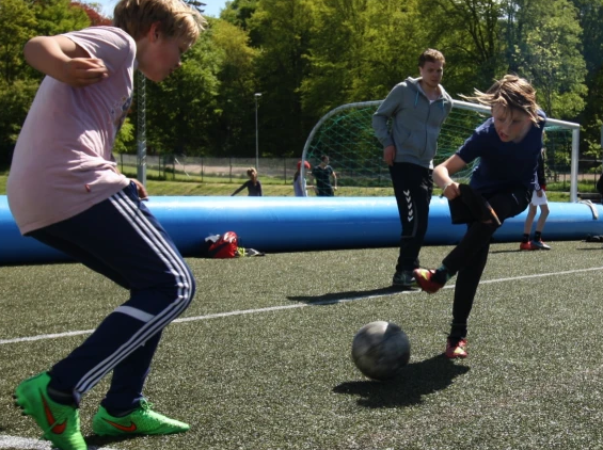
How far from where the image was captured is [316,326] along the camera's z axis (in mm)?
5894

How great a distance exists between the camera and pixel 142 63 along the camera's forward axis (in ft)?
11.3

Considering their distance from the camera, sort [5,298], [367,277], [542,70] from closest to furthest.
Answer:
[5,298]
[367,277]
[542,70]

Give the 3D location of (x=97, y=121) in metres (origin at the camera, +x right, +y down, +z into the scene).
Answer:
(-0.79, -0.40, 3.24)

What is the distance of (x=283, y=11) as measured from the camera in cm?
7414

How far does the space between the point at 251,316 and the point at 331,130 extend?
1698 cm

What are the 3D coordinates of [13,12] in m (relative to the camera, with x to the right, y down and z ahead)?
(-18.92, -13.98, 55.07)

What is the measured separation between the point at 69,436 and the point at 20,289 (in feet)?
17.0

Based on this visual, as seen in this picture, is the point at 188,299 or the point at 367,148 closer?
the point at 188,299

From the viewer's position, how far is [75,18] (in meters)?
64.3

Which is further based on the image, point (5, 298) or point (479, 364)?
point (5, 298)

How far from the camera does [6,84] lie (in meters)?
55.3

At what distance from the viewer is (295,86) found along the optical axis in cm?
7508

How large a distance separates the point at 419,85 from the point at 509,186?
133 inches

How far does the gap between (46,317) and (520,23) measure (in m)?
51.4

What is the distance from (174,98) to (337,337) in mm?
70773

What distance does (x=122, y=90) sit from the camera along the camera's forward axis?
128 inches

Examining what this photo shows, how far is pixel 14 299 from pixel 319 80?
54885mm

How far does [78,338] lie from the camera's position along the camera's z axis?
5585mm

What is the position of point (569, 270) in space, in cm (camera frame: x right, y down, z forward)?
(319, 54, 967)

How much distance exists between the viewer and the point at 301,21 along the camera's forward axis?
2904 inches

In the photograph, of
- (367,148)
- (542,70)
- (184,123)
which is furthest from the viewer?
(184,123)

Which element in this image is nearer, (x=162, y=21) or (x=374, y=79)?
(x=162, y=21)
